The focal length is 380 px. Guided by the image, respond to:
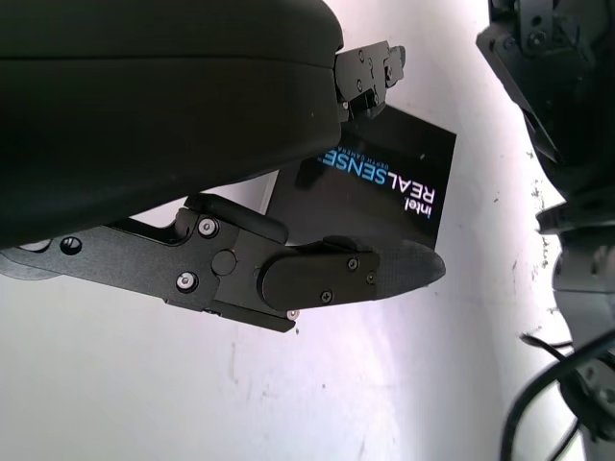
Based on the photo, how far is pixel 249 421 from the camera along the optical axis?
18.0 cm

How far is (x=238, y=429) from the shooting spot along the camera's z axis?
0.585ft

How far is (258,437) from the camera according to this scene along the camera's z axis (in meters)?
0.180
